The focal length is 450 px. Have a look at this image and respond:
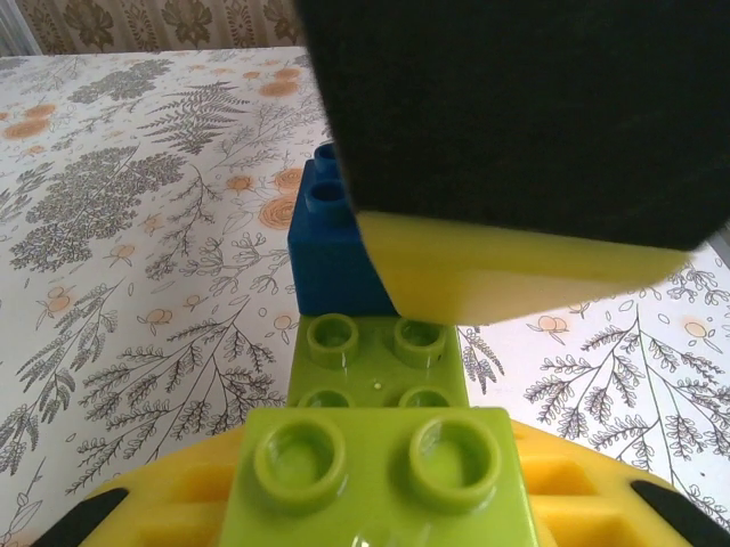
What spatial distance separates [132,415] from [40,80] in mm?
506

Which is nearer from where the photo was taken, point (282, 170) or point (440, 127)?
point (440, 127)

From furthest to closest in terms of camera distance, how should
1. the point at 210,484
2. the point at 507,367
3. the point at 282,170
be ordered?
the point at 282,170, the point at 507,367, the point at 210,484

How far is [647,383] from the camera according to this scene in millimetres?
193

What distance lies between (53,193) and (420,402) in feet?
1.190

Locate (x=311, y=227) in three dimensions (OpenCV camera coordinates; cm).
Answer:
(-1.0, -0.8, 8.1)

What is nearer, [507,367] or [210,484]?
[210,484]

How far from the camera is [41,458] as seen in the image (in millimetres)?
181

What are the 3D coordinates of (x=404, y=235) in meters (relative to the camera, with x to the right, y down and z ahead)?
(0.003, -0.004, 0.043)

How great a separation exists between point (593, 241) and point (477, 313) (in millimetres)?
24

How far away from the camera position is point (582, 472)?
0.069 metres

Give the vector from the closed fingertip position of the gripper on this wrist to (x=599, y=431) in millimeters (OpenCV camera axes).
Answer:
(92, 29, 85)

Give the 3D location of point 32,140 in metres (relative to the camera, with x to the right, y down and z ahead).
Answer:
(-0.302, -0.120, 0.395)

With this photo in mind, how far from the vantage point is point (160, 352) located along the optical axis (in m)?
0.218

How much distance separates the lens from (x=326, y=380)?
78mm

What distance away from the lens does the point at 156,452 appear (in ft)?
0.593

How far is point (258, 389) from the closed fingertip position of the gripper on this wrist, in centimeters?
12.0

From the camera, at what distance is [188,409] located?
0.194 metres

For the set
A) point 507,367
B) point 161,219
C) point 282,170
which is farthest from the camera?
point 282,170

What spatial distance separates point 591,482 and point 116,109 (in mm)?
503

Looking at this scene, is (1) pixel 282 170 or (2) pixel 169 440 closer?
(2) pixel 169 440

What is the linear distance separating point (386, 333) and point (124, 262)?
237mm

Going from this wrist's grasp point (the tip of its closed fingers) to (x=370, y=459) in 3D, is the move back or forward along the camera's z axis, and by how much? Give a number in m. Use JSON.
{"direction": "back", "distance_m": 0.037}

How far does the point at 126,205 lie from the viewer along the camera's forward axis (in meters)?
0.312

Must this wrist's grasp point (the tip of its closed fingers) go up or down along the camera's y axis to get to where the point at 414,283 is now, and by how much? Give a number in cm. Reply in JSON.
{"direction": "up", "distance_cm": 3.3}

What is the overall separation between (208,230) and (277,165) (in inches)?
3.35

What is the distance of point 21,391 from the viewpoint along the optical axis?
0.205 metres
